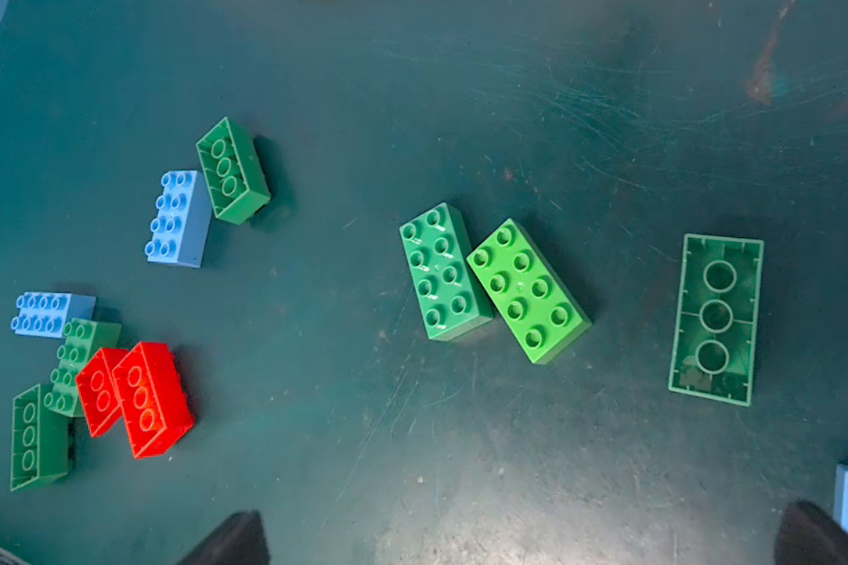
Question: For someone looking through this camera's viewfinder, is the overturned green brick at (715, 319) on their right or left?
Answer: right

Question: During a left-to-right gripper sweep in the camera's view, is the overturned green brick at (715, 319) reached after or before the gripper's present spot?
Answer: after

